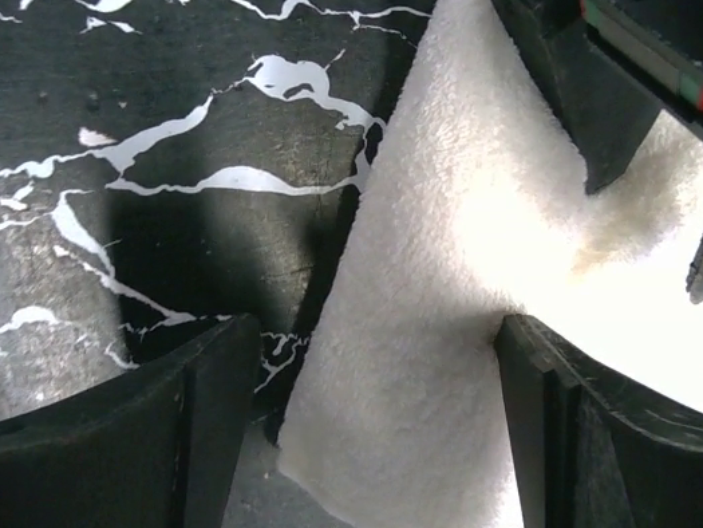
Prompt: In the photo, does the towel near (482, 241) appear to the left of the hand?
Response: no

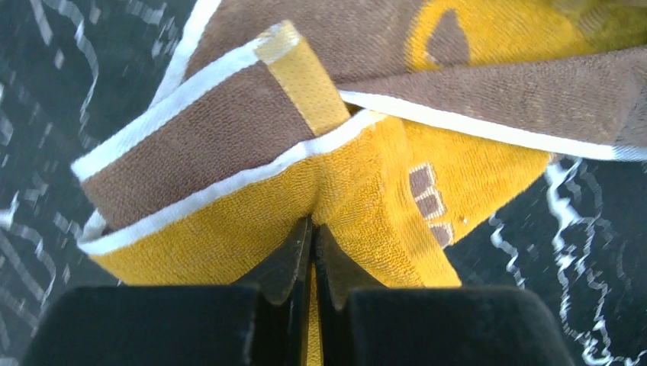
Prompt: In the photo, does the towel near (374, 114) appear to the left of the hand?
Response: no

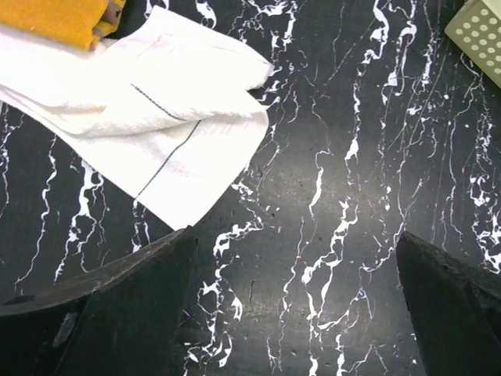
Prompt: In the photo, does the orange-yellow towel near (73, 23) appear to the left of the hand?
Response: yes

